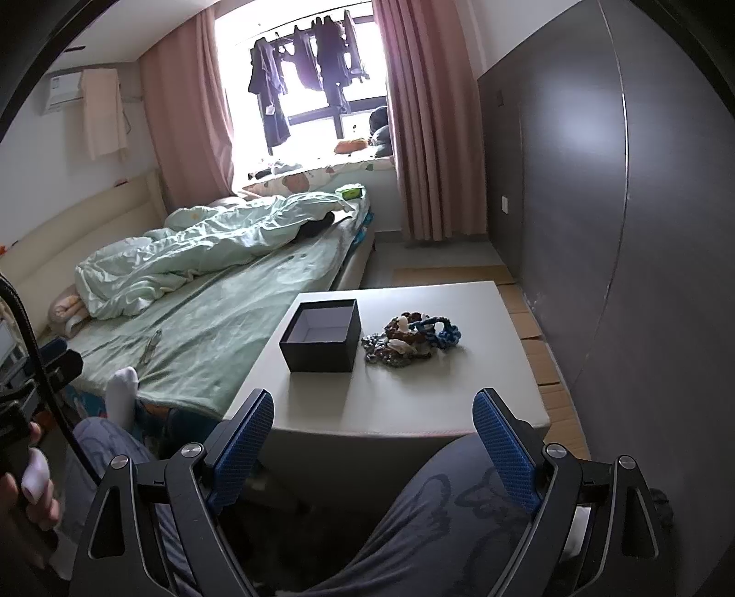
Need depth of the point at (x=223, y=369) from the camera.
0.45 m.
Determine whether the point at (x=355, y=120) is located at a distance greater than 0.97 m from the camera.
Yes.
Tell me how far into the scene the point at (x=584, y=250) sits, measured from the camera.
0.64 m.
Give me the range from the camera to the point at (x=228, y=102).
1.51 m.
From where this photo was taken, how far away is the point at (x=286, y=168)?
2.05 m.
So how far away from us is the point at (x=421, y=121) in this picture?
1.40 m.
